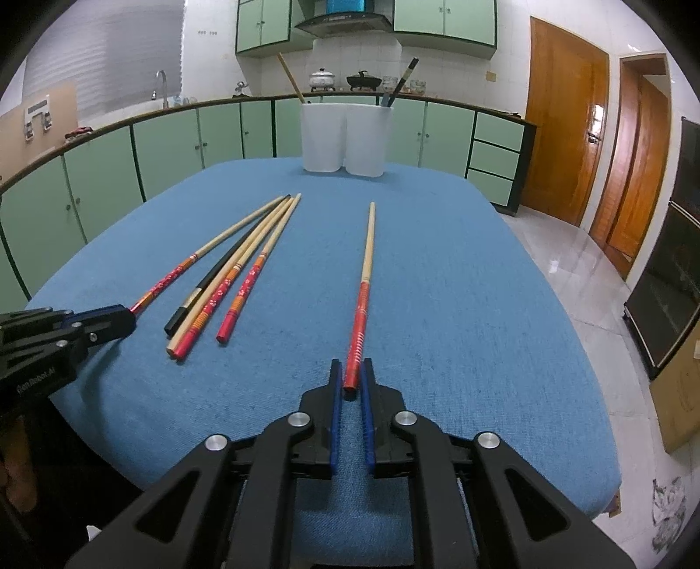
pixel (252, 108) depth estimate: 1669mm
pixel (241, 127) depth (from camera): 1639mm
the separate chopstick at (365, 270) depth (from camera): 193mm
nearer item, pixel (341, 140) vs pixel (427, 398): Pixel (427, 398)
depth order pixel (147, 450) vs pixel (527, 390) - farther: Pixel (527, 390)
